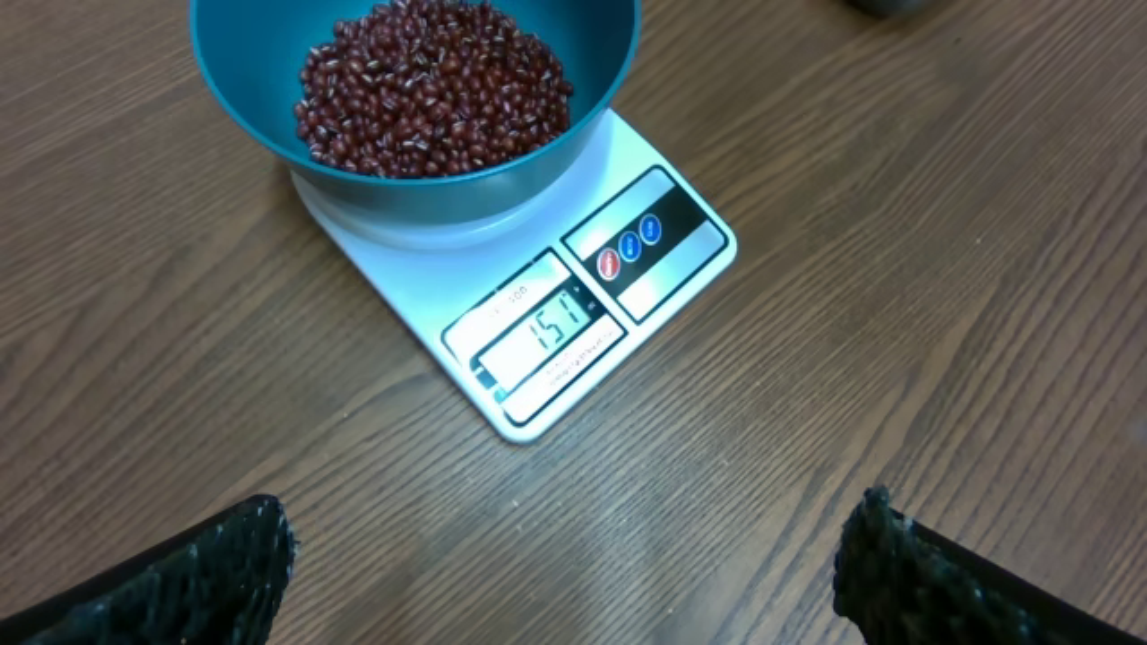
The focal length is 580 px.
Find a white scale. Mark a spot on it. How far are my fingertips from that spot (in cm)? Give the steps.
Where the fingertips would meet: at (571, 530), depth: about 9.5 cm
White scale: at (531, 292), depth: about 27.0 cm
Forward = object depth - fingertip depth = 27.0 - 9.5 = 17.5 cm
Right of the fingertips: about -2.0 cm
Down from the fingertips: about -4.8 cm
Distance = sqrt(forward^2 + right^2 + down^2) = sqrt(17.5^2 + (-2.0)^2 + (-4.8)^2) = 18.3 cm
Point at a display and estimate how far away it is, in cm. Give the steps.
Pixel: (556, 321)
Opposite edges: (492, 375), (577, 303)
Size in pixels = sqrt((577 - 492)^2 + (375 - 303)^2) = 111 px
Real size: about 5.1 cm
Distance = focal length * real size / size in pixels = 580 * 5.1 / 111 = 26.6 cm
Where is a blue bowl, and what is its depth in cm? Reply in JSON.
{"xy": [253, 34], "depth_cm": 24.0}
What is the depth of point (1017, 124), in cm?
35.0
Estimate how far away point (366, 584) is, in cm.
24.2
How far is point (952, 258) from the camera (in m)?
0.315
